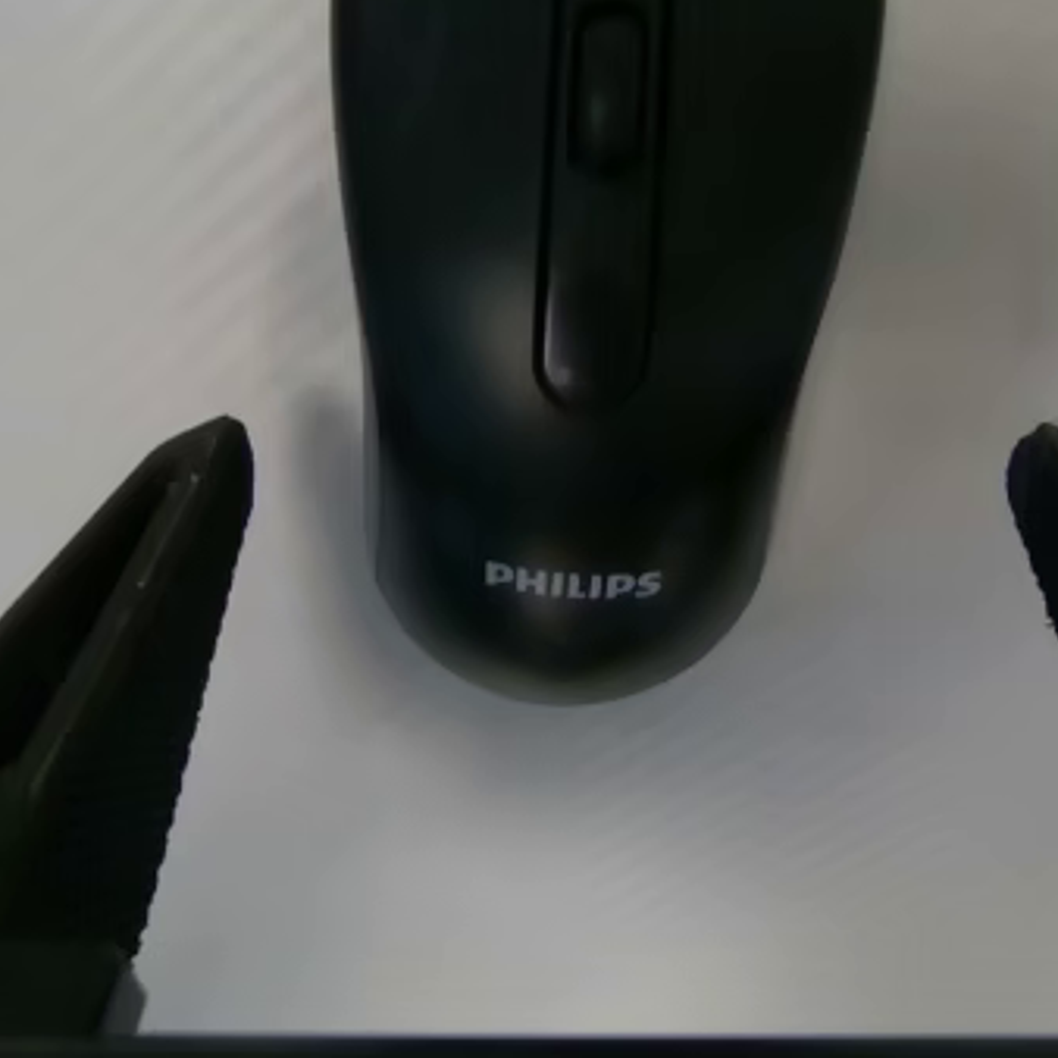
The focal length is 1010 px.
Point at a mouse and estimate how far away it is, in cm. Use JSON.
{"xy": [605, 86], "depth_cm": 10.0}
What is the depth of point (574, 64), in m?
0.100
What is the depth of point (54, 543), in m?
0.154
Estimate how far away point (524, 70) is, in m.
0.101
